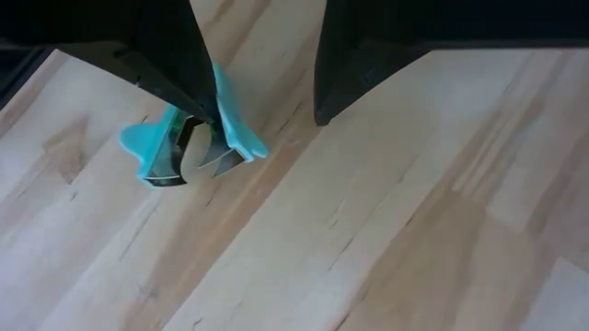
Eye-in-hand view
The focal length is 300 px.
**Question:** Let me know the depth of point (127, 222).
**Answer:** 14.0 centimetres.

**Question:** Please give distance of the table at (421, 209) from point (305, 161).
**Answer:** 5.0 centimetres.

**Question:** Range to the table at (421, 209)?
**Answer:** 10.5 centimetres.

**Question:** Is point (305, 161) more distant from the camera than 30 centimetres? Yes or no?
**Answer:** No.

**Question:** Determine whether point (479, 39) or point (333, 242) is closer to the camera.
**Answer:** Point (479, 39).

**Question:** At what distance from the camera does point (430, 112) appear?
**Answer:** 11.5 centimetres.

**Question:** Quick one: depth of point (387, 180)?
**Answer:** 11.3 centimetres.

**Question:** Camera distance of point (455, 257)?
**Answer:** 9.7 centimetres.

